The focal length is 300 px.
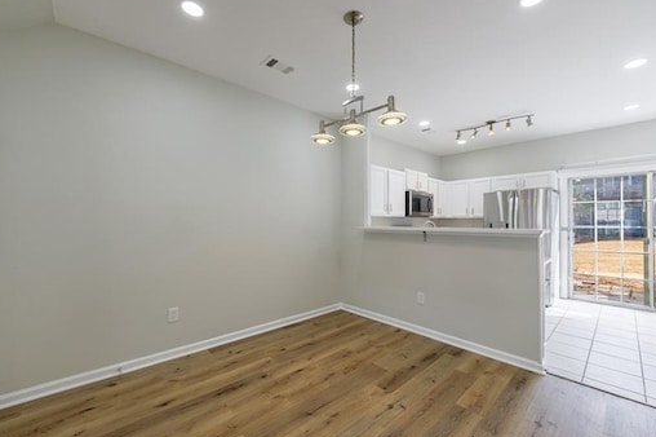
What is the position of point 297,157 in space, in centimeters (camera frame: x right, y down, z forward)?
(-39, -80, 393)

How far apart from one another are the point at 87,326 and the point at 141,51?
2389mm

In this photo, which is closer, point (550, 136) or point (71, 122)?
point (71, 122)

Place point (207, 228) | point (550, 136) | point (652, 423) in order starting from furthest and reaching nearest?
1. point (550, 136)
2. point (207, 228)
3. point (652, 423)

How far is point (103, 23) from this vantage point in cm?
236

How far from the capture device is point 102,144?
8.27 feet

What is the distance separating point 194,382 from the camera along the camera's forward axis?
2.46 metres

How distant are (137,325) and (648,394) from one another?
4110mm

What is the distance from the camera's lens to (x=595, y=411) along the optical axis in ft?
6.73

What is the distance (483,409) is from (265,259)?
8.19ft

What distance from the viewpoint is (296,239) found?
3897mm

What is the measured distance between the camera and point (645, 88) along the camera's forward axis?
10.8 ft

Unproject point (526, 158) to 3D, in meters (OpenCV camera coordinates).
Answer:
(3.52, -1.07, 5.35)

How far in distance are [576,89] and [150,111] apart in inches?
174

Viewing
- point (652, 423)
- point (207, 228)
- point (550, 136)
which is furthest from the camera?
point (550, 136)

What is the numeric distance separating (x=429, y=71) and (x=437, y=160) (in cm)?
368

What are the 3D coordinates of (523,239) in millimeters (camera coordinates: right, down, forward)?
(1750, 190, 2688)

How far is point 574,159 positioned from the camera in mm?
4858

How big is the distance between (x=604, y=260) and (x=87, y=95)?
22.7ft

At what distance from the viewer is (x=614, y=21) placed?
222 cm

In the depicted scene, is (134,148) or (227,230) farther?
(227,230)

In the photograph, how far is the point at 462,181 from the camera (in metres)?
5.89

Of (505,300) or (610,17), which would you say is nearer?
(610,17)
